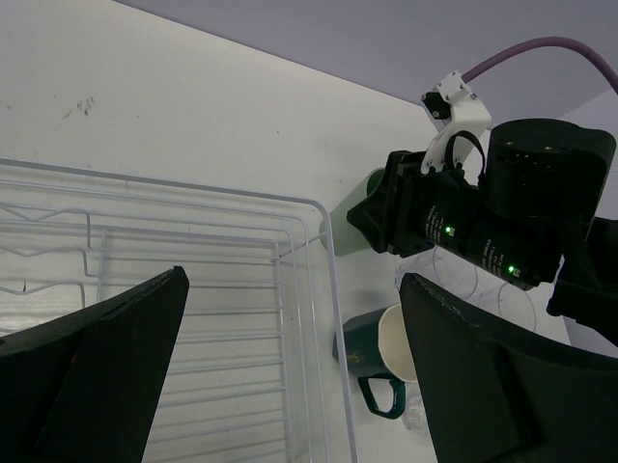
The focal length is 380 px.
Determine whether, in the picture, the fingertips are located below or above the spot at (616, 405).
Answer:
above
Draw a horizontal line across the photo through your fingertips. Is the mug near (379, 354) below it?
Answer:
yes
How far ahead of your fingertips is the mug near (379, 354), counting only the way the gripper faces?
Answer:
7.0cm
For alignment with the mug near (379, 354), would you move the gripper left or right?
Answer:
right
